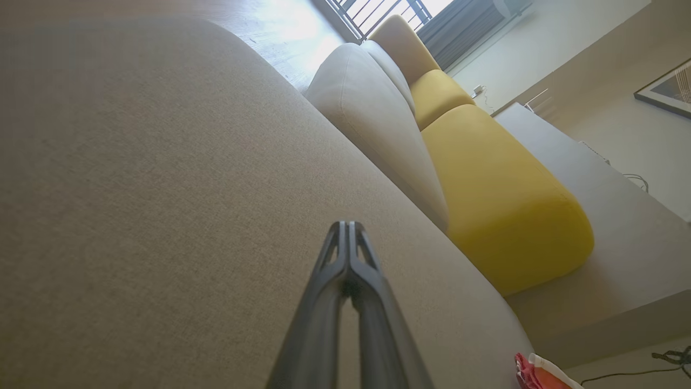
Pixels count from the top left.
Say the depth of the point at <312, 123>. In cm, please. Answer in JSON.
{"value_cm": 39.3}

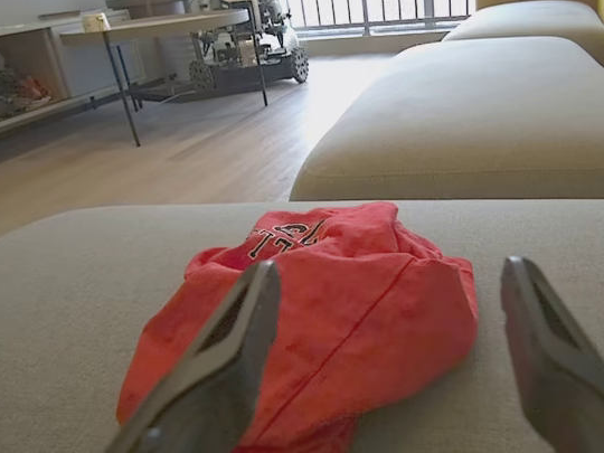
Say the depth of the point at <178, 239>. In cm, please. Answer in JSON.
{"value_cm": 52.9}

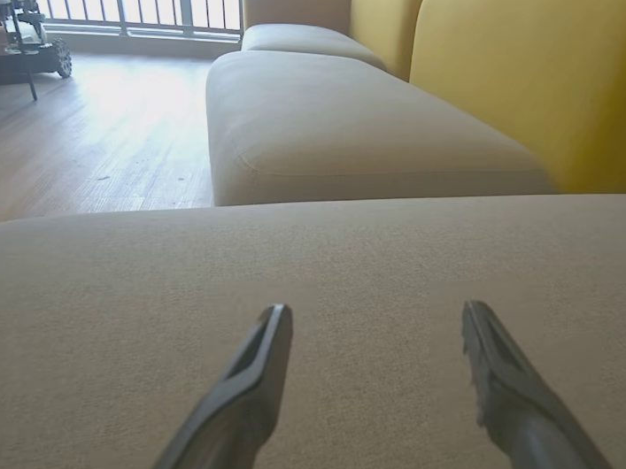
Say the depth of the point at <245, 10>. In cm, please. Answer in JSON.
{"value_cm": 274.4}

